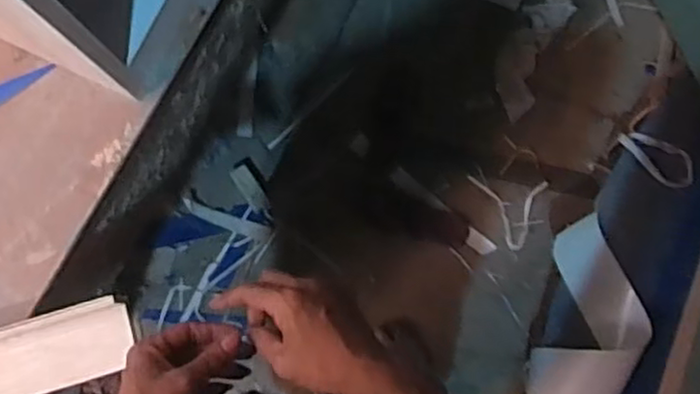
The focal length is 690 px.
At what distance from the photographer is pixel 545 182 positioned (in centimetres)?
150.1

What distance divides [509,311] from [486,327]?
61 mm

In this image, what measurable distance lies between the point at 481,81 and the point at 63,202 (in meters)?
1.066

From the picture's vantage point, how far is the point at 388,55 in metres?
1.552

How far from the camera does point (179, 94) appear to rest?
87.7cm

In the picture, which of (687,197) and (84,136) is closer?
(84,136)

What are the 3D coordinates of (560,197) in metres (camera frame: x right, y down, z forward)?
(0.459, 0.002, 1.486)

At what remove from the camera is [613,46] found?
1.535 metres

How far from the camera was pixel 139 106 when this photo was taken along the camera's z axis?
0.736 meters

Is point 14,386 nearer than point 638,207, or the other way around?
point 14,386

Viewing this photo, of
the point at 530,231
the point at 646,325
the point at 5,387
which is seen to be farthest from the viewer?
the point at 530,231

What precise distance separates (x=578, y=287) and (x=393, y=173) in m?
0.459

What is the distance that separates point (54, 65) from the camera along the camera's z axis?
739 millimetres

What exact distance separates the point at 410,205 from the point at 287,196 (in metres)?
0.274

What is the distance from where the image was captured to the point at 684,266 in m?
1.310

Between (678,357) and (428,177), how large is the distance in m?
0.615

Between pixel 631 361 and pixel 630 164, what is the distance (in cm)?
39.1

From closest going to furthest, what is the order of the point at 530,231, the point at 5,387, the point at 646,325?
the point at 5,387 < the point at 646,325 < the point at 530,231

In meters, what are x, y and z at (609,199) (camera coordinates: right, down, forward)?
(0.526, 0.006, 1.377)

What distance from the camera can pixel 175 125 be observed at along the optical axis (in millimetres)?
916

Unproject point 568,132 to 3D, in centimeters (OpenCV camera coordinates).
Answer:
(49.6, -14.7, 153.4)

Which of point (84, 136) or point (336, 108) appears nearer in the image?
point (84, 136)

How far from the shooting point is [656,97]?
147.3 centimetres
